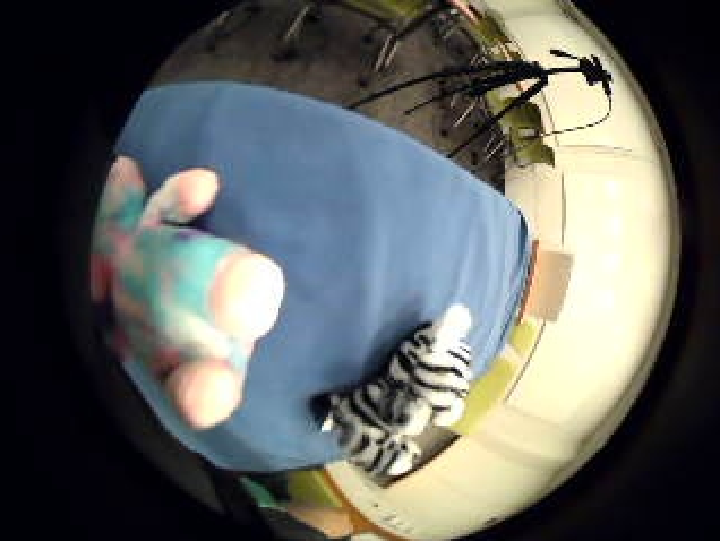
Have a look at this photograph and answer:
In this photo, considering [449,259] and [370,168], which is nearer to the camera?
[370,168]

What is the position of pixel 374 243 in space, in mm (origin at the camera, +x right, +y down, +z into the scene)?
(10, -19, 118)

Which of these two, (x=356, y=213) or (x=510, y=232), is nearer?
(x=356, y=213)

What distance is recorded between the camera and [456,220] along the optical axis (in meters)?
0.162

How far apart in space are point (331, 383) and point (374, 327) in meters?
0.063

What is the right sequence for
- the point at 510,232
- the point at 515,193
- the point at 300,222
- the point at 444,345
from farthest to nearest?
the point at 515,193 > the point at 510,232 > the point at 444,345 > the point at 300,222

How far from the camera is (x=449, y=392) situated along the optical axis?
10.6cm

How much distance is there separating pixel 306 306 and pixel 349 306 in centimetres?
3.0

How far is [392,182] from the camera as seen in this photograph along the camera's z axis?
11.5 cm

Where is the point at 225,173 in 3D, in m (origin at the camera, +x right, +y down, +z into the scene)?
(-0.071, -0.050, 0.065)

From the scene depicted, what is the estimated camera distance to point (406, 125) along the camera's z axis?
994 mm

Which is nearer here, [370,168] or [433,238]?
[370,168]

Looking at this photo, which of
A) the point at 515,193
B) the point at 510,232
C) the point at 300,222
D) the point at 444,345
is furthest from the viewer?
the point at 515,193

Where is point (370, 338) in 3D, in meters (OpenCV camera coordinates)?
(0.008, 0.056, 0.136)

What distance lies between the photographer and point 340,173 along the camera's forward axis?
9.5 centimetres

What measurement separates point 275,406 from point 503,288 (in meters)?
0.431

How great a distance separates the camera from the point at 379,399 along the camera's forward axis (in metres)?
0.122

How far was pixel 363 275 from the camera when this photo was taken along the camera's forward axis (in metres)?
0.119

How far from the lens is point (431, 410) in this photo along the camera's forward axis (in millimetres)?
98

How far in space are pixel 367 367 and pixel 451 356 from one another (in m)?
0.074

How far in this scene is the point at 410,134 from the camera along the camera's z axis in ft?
3.374

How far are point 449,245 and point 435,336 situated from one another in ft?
0.303

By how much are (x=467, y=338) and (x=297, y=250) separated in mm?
293
